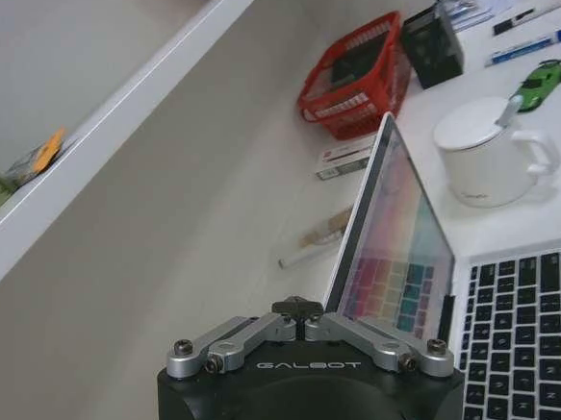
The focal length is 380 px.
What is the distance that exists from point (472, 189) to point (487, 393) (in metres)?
0.230

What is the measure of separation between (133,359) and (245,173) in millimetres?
322

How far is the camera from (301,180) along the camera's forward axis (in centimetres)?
73.1

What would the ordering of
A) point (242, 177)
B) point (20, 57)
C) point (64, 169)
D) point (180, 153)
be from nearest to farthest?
point (64, 169) → point (20, 57) → point (180, 153) → point (242, 177)

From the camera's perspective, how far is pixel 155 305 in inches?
18.31

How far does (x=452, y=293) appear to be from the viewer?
40.0 centimetres

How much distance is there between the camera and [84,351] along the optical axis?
1.303 ft

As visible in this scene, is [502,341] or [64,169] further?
[502,341]

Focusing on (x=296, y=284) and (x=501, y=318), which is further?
(x=296, y=284)

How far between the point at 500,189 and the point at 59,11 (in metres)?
0.556

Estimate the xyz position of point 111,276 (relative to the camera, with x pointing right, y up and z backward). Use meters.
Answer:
(-0.196, -0.077, -0.432)

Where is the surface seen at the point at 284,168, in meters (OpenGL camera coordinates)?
(0.007, 0.076, -0.702)

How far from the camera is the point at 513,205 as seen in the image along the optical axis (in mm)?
434

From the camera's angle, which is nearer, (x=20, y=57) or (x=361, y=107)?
(x=20, y=57)

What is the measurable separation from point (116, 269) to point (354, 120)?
0.492 metres

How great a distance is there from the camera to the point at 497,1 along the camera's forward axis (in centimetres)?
82.5

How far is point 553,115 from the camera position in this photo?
0.490 metres

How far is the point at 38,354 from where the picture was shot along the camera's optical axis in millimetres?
367

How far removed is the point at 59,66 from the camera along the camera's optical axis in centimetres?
44.2

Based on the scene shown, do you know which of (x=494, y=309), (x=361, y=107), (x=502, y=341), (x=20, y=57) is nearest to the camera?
(x=502, y=341)

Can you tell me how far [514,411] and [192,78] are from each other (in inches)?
21.20

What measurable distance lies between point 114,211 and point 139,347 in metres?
0.164

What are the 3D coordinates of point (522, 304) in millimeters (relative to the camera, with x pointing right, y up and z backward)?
(224, -87, -346)
